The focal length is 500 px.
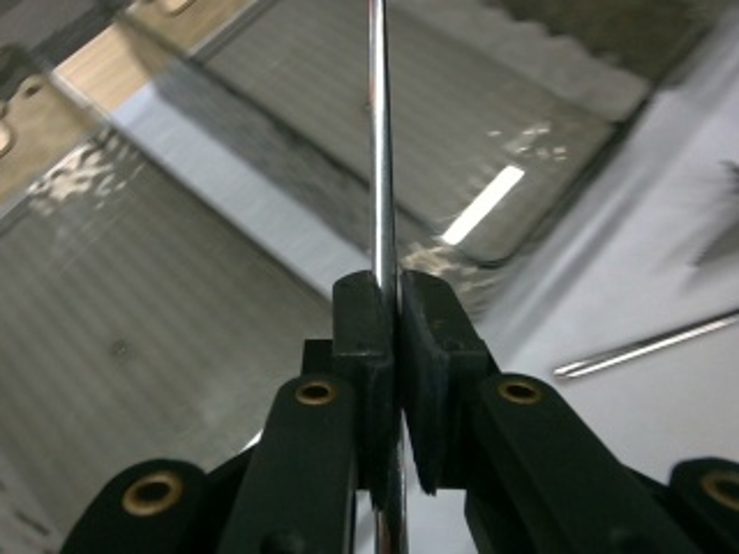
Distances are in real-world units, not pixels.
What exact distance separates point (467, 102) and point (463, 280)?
0.150m

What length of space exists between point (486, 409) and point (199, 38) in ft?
1.122

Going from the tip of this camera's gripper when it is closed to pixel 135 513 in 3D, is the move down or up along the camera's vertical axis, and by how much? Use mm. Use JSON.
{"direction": "down", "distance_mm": 17}

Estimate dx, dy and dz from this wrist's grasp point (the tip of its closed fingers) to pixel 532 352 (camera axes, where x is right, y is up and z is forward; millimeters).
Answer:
(72, -28, 126)

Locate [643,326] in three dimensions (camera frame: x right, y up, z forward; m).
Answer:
(0.129, -0.023, 0.241)

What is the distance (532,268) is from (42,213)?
11.12 inches

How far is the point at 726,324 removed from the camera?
23.9cm

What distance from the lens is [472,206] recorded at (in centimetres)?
27.1

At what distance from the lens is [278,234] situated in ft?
0.899

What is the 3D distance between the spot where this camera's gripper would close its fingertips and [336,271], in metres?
0.151

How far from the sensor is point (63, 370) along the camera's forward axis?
0.251 metres

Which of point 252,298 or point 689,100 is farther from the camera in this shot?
point 689,100

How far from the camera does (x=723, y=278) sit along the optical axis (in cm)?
24.8

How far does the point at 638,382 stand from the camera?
23.2cm

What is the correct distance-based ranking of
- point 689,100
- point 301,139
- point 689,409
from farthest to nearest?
point 689,100 > point 689,409 > point 301,139

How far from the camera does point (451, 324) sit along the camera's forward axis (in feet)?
0.268

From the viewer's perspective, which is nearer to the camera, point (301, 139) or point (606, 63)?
point (301, 139)

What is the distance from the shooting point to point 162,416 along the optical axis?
9.41 inches

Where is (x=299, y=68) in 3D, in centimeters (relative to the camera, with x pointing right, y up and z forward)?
(-4.6, 13.4, 32.0)

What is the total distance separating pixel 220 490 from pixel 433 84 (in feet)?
0.956

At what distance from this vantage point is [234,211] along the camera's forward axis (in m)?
0.282

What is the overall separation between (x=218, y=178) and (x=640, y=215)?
23.2 cm

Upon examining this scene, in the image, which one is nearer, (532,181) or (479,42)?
(532,181)

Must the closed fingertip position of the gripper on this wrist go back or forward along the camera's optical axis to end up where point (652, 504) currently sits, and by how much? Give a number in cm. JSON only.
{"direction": "back", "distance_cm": 6.3}

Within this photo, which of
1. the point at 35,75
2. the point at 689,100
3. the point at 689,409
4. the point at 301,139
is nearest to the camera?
the point at 301,139

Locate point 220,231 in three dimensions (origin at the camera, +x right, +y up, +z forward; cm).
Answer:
(-8.4, 2.5, 27.7)

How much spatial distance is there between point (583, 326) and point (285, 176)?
0.164m
